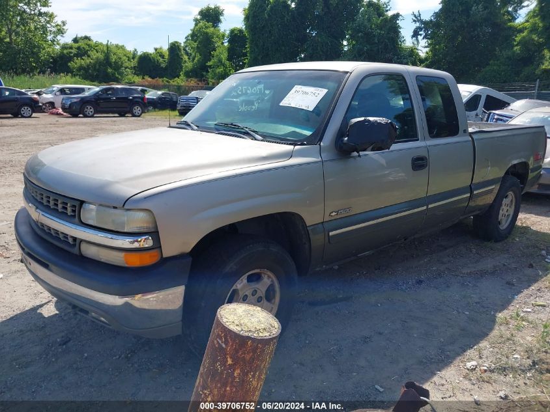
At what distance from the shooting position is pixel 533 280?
4713 mm

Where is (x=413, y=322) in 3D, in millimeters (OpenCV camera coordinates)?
(1128, 950, 3788)

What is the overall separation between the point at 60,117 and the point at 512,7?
94.5 feet

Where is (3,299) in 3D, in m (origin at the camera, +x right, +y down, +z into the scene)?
(-2.29, 0.79, 3.93)

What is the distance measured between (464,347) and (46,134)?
15.2 metres

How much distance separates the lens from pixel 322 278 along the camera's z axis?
14.9ft

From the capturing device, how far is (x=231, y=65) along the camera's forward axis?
45.6 metres

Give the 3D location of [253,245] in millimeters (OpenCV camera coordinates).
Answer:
(-136, 247, 2894)

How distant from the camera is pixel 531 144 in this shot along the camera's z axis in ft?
18.5

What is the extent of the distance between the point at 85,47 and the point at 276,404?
7345 cm

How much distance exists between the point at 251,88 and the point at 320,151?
107cm

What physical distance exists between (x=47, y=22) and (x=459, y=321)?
5265 cm

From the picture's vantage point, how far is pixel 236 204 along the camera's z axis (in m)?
2.76

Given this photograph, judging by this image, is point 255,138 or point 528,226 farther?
point 528,226

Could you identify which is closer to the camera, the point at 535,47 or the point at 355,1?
the point at 535,47

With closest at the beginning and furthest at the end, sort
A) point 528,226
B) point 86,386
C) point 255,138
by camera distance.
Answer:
1. point 86,386
2. point 255,138
3. point 528,226

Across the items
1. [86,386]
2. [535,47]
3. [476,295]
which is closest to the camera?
[86,386]

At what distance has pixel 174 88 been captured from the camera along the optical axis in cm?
3971

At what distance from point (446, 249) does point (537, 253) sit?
3.40 feet

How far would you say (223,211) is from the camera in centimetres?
270

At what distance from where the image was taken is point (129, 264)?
2498mm

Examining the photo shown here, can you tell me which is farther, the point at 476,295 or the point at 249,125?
the point at 476,295

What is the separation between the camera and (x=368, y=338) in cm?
353
